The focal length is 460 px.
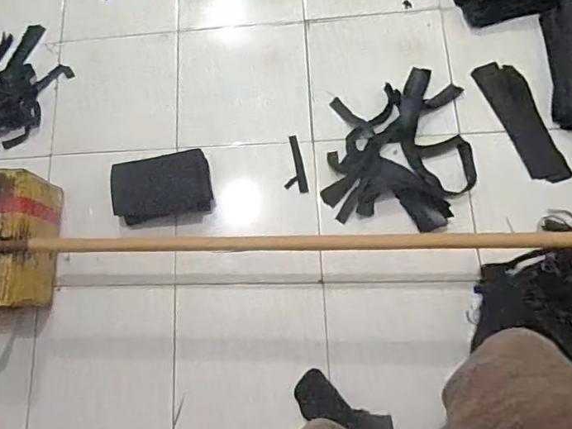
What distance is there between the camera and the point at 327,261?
128.0 cm

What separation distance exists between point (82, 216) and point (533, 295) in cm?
126.7

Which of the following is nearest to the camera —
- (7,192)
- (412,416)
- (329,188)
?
(7,192)

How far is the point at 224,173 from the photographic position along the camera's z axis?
1318 mm

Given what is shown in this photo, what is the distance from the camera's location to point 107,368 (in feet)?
4.083

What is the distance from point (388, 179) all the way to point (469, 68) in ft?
1.330

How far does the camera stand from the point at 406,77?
137.9 cm

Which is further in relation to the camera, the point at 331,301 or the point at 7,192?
the point at 331,301

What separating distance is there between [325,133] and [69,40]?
0.869m

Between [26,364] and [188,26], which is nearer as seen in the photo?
[26,364]

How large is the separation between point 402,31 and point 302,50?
0.964 ft

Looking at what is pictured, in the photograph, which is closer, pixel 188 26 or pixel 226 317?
pixel 226 317

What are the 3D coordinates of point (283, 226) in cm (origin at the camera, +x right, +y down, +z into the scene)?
(-1.3, 3.3, 131.4)

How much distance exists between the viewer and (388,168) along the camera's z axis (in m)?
1.326

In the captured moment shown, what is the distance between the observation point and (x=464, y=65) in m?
1.396

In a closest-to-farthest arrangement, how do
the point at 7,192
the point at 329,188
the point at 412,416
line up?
the point at 7,192 < the point at 412,416 < the point at 329,188

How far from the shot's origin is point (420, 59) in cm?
140.0

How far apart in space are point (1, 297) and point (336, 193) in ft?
2.959

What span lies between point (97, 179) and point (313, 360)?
0.841m

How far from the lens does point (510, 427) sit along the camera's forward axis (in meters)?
0.578

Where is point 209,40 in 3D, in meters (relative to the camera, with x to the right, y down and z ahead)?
(-0.240, -0.541, 1.398)

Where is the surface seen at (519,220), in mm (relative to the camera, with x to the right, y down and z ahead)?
(586, 10, 1313)

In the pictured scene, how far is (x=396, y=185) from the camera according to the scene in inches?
51.84
